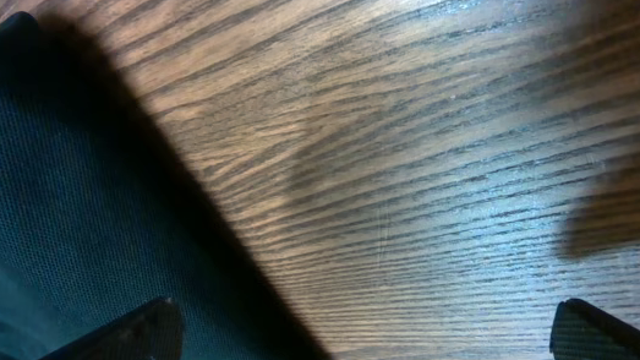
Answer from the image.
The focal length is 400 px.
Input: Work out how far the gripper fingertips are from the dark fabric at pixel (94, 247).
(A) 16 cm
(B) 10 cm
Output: (B) 10 cm
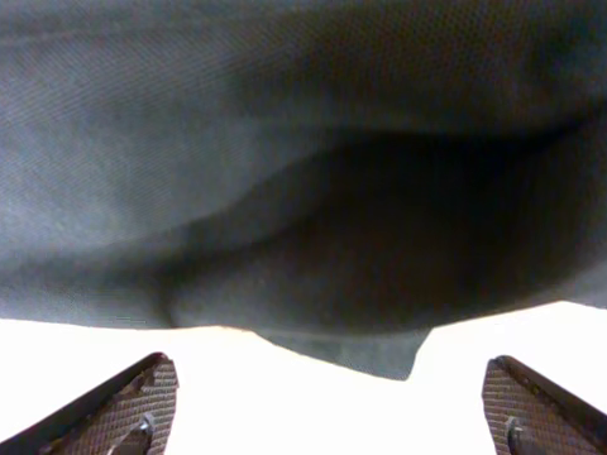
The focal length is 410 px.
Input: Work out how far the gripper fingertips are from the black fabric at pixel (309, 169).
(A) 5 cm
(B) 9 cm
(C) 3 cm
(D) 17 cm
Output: (A) 5 cm
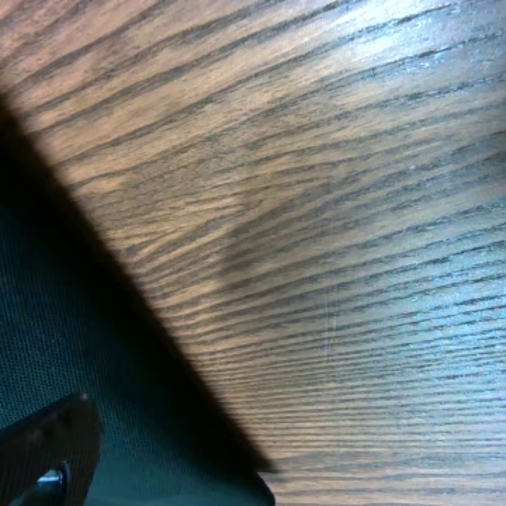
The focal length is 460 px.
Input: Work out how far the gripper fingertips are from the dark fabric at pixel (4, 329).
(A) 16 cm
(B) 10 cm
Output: (B) 10 cm
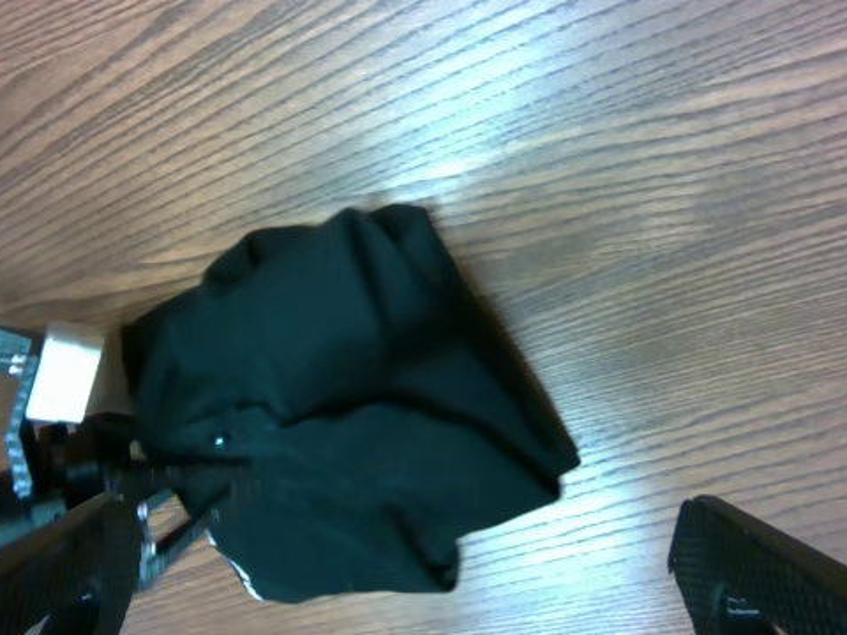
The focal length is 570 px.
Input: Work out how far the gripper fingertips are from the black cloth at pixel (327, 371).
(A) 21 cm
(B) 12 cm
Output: (A) 21 cm
